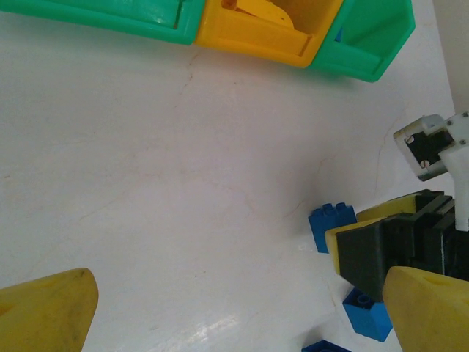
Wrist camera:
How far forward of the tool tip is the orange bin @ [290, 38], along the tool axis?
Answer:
approx. 20.2 cm
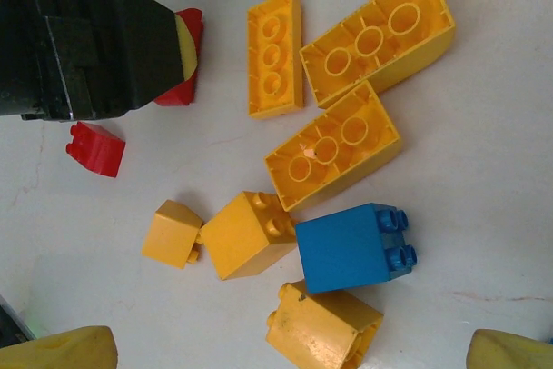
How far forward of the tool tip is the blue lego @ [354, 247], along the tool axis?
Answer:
approx. 5.6 cm
